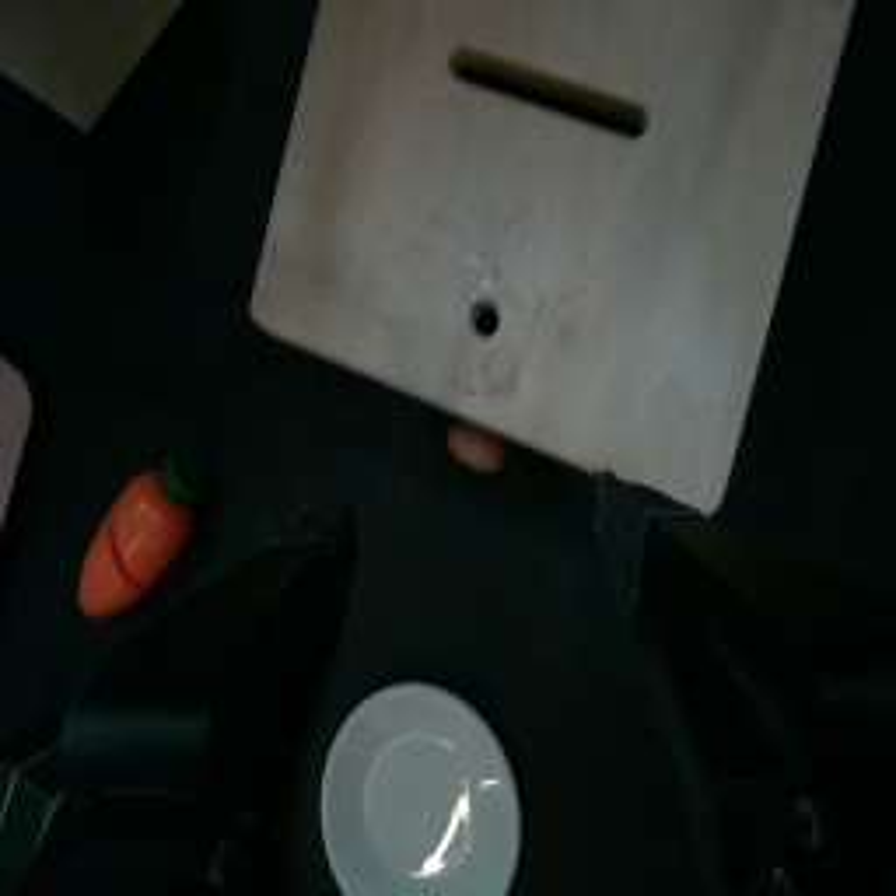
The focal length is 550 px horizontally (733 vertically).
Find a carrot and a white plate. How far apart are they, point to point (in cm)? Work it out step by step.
Carrot: pixel (134, 537), depth ≈ 25.8 cm
White plate: pixel (418, 789), depth ≈ 26.3 cm
Gap in the image plane ≈ 16.2 cm
Depth gap = 26.3 - 25.8 = 0.5 cm
Distance = sqrt(gap in the image plane^2 + depth gap^2) = sqrt(16.2^2 + 0.5^2) = 16.2 cm
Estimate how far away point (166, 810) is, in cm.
6.8
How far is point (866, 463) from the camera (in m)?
0.232
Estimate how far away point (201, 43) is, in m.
0.288
